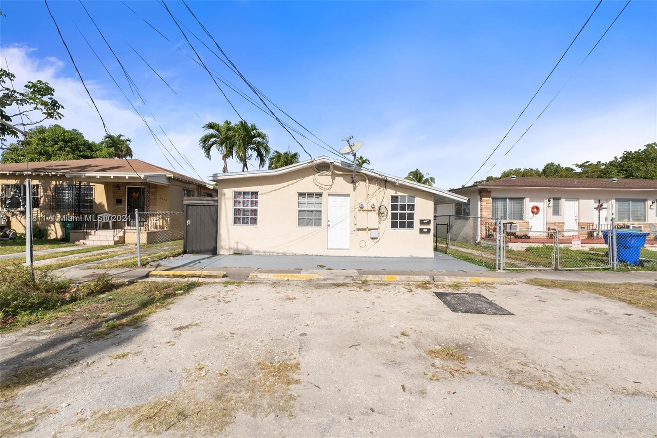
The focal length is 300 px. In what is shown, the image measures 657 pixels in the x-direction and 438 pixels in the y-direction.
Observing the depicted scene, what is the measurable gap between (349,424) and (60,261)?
1170 centimetres

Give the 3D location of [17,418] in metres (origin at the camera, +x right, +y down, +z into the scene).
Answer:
(-2.57, 1.65, 2.48)

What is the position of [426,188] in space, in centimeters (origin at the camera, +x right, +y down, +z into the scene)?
(366, -112, 1113)

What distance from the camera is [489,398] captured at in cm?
288

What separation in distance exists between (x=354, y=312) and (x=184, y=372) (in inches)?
117

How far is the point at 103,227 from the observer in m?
15.5

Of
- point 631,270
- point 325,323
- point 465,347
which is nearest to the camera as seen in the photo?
point 465,347

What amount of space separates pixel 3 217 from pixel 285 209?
1607 cm

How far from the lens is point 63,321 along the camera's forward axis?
4727 mm

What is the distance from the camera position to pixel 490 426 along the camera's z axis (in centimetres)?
248

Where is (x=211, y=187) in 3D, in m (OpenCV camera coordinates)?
(-7.67, -2.05, 19.58)

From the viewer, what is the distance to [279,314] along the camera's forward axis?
5.23 meters

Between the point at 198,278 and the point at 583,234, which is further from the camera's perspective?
the point at 583,234

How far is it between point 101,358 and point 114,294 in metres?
3.22

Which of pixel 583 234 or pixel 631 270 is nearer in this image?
pixel 631 270

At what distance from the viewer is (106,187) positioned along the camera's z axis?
51.4 feet

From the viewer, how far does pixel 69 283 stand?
6.22 m

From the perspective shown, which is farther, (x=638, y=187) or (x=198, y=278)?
(x=638, y=187)

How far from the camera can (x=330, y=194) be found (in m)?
11.3

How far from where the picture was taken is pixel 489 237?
1661 cm

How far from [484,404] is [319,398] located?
1539 mm

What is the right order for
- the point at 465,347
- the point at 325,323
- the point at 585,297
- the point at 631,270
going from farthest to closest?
the point at 631,270, the point at 585,297, the point at 325,323, the point at 465,347

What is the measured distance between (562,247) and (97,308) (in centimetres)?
1910
